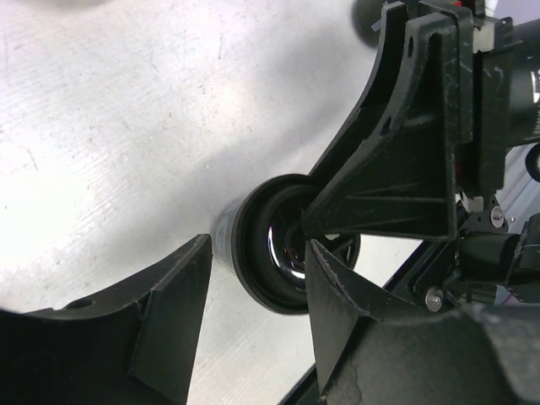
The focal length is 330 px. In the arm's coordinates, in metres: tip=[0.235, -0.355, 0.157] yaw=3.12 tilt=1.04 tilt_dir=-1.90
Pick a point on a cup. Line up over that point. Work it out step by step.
Cup: at (274, 253)
Going straight down, the gripper lands at: (186, 238)
Offset right in the image ≈ 0.026 m
Offset up in the image ≈ -0.006 m
Image right, in the arm's axes = (cos(yaw), sin(yaw)) = (cos(3.12), sin(3.12)) = (-1.000, 0.022)
Image up, in the arm's axes = (-sin(yaw), cos(yaw)) = (-0.022, -1.000)
Move = offset right * image right + offset up * image up = 0.026 * (-1.000, 0.022) + (-0.006) * (-0.022, -1.000) = (-0.026, 0.007) m
Goal = tip + move = (0.235, -0.355) + (-0.026, 0.007) = (0.209, -0.348) m
Distance to move = sqrt((-0.026)^2 + 0.007^2) = 0.027 m
Lined up before moving (within 0.02 m)? 0.027 >= 0.02, so no
